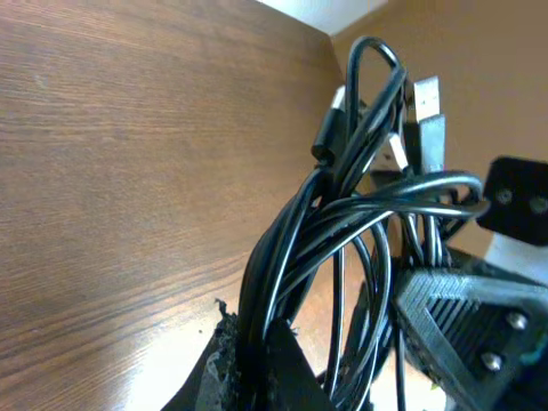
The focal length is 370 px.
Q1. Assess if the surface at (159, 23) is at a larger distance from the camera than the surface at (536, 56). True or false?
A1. False

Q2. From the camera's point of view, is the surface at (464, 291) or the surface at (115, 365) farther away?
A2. The surface at (115, 365)

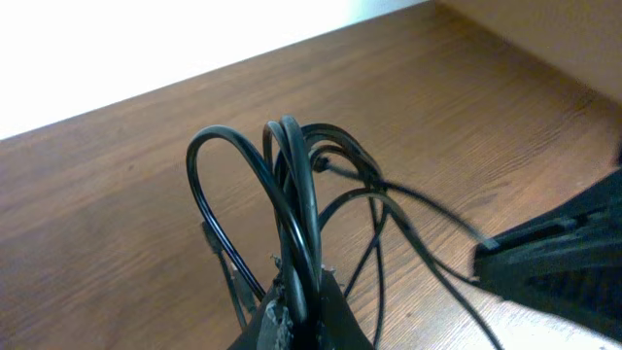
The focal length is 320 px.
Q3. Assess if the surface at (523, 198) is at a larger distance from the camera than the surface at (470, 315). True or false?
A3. True

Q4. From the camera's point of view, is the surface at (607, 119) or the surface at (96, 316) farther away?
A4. The surface at (607, 119)

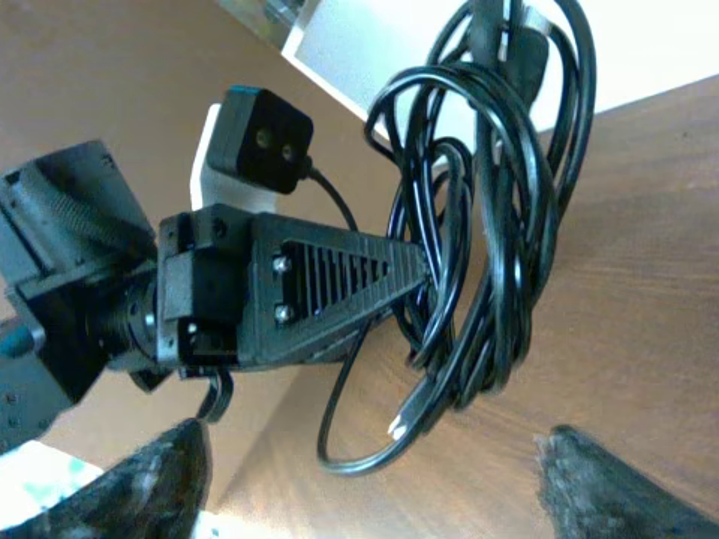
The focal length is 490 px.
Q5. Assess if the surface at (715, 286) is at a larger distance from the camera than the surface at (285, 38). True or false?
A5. False

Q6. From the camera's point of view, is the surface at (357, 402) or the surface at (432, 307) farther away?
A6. The surface at (357, 402)

